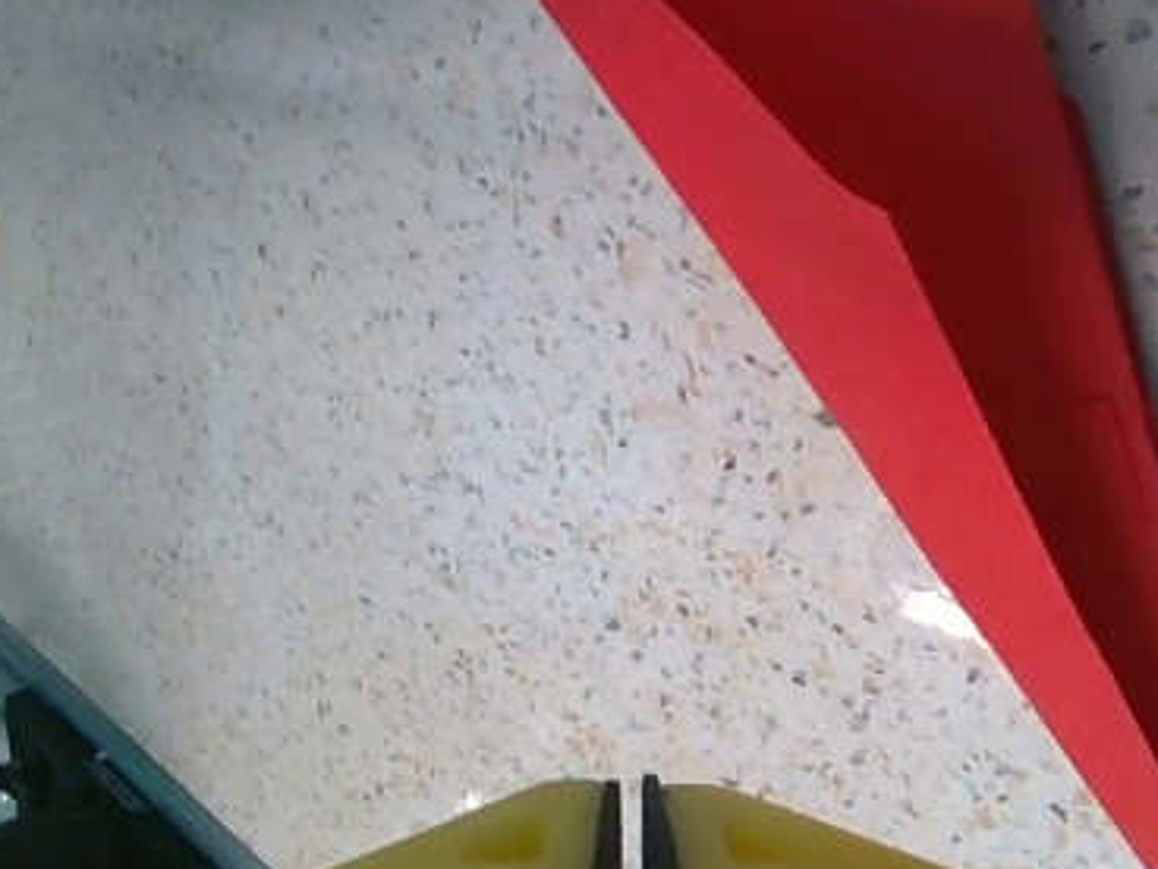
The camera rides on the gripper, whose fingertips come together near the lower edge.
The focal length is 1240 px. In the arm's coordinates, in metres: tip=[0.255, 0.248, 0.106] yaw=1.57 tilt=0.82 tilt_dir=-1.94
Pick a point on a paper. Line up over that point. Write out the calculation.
Paper: pixel (926, 247)
Spot straight below the gripper: (1150, 548)
Offset right in the picture ≈ -0.033 m
Offset up in the picture ≈ 0.037 m
Picture right, in the arm's axes = (cos(yaw), sin(yaw)) = (cos(1.57), sin(1.57)) = (0.001, 1.000)
Picture up, in the arm's axes = (-sin(yaw), cos(yaw)) = (-1.000, 0.001)
Move = offset right × picture right + offset up × picture up = -0.033 × (0.001, 1.000) + 0.037 × (-1.000, 0.001) = (-0.037, -0.033) m
Target = tip + move = (0.255, 0.248) + (-0.037, -0.033) = (0.218, 0.215) m
Distance to move = √((-0.037)² + (-0.033)²) = 0.050 m
Lined up to begin with (within 0.02 m)? 0.050 ≥ 0.02, so no
